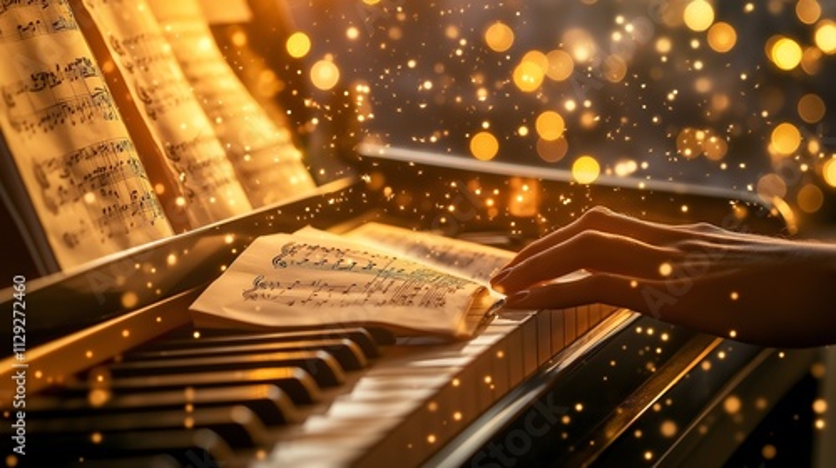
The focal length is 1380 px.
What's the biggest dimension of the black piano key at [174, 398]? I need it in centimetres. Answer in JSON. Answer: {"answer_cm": 9.1}
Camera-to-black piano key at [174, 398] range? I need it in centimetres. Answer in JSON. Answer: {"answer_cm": 48.0}
